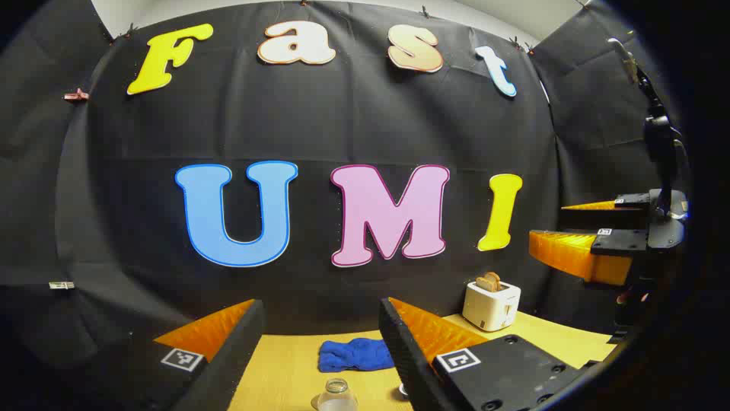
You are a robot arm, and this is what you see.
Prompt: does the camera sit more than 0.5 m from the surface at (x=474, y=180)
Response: yes

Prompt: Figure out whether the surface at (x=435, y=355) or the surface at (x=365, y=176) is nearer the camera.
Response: surface at (x=435, y=355)

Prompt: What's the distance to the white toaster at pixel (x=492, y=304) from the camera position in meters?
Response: 0.654

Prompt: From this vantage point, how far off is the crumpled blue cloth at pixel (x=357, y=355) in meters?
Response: 0.606

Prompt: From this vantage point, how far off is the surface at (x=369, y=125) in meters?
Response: 0.639

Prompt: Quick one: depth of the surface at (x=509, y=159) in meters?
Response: 0.767

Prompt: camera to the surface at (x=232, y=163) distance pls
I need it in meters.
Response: 0.543

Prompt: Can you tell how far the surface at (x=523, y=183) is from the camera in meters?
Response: 0.795

